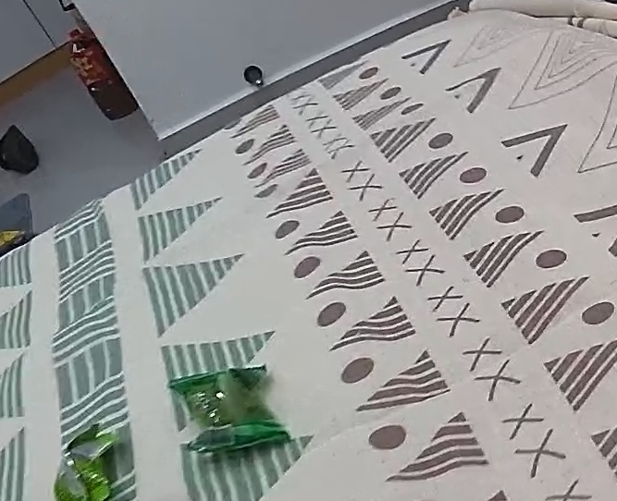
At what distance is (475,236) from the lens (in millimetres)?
384

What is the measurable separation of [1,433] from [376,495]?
10.74 inches

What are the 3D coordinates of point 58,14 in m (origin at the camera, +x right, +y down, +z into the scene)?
(-0.898, -0.923, 2.391)

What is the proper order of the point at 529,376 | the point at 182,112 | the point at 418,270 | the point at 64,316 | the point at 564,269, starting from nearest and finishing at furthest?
the point at 529,376 < the point at 564,269 < the point at 418,270 < the point at 64,316 < the point at 182,112

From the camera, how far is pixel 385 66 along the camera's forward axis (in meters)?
0.560

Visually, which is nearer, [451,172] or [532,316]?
[532,316]

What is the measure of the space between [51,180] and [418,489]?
170.5cm

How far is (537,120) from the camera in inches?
16.82

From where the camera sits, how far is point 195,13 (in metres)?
1.408

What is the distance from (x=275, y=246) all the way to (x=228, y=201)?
0.083 metres

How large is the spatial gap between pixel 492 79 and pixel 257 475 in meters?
0.319

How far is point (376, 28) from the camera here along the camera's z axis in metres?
1.537

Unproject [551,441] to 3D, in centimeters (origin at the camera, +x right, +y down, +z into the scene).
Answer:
(10.7, 7.7, 27.7)

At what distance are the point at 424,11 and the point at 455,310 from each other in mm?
1342

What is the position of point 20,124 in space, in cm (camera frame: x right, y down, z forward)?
(-97.4, -46.2, 222.5)

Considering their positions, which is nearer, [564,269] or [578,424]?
[578,424]

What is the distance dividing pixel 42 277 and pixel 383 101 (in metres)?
0.312

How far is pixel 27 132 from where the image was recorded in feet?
6.953

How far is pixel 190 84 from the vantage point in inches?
59.05

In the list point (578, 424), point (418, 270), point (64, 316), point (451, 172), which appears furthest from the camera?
point (64, 316)

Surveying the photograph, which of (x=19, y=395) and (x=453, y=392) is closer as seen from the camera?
(x=453, y=392)

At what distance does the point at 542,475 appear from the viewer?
267 mm

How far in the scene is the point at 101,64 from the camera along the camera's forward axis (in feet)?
5.823
